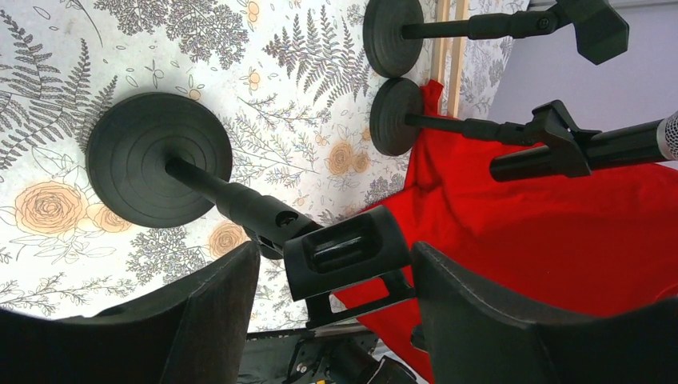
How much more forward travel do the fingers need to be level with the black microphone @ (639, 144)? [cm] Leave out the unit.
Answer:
14.1
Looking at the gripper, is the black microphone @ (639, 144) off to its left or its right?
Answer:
right
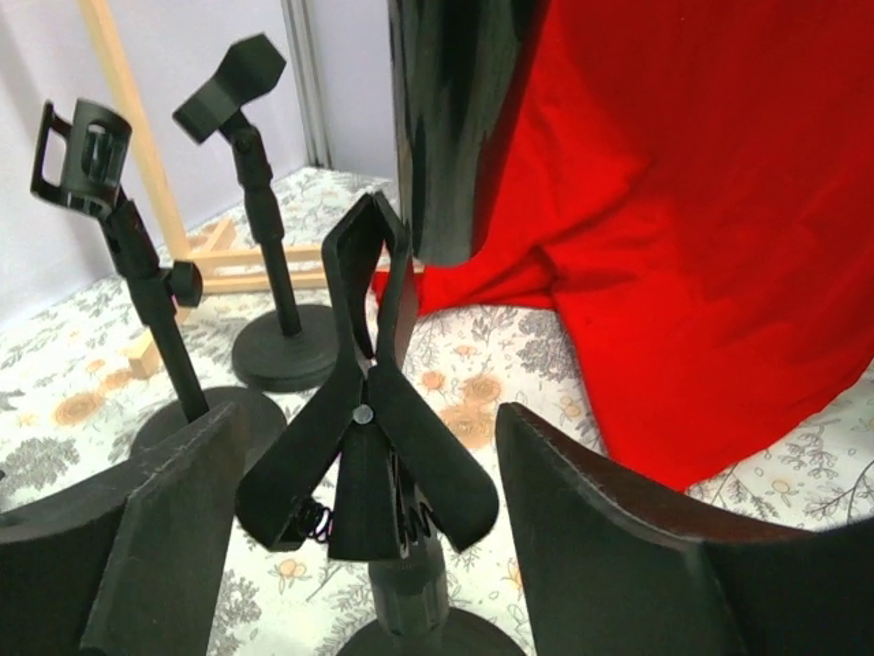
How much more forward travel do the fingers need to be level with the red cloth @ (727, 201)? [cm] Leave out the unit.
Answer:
29.4
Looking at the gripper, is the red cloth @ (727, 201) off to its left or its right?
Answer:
right
